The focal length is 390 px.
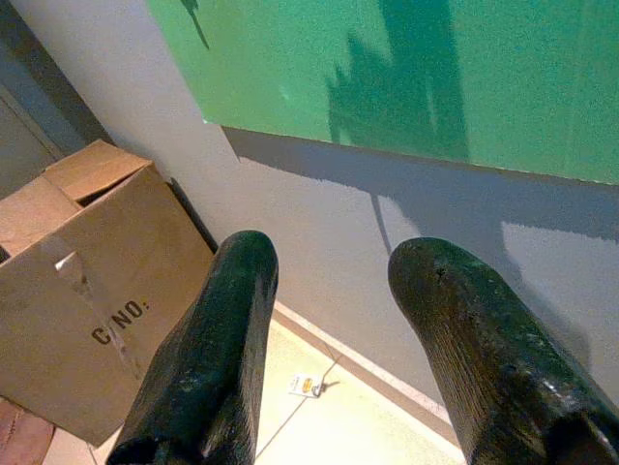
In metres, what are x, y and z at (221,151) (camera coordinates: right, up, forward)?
(-0.122, 0.114, 0.565)

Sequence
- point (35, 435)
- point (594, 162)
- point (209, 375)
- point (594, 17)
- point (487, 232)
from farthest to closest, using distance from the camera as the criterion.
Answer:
point (35, 435)
point (487, 232)
point (594, 162)
point (594, 17)
point (209, 375)

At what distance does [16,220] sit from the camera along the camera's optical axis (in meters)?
0.87

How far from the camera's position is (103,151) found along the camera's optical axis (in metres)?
0.95

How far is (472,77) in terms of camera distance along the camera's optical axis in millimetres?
216

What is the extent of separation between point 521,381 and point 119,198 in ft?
2.85

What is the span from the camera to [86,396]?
0.89m

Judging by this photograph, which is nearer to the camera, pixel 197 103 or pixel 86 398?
pixel 197 103

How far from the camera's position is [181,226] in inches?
35.70

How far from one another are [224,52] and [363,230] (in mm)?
231

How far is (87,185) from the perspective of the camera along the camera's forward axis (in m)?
0.82

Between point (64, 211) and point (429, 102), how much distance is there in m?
0.81

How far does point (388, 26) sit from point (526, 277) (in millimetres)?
213

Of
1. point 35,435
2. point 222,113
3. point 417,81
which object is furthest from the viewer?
point 35,435

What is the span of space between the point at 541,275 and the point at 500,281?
0.843ft

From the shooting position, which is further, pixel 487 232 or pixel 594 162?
pixel 487 232

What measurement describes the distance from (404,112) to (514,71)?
0.08 metres

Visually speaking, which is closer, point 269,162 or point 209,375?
point 209,375

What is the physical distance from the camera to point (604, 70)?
0.17 m

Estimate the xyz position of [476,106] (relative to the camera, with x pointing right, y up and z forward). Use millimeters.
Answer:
(100, 73, 225)

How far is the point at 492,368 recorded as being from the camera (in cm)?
6.0

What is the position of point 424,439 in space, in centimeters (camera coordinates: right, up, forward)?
(22.3, -39.2, 72.0)

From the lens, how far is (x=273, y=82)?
353 millimetres
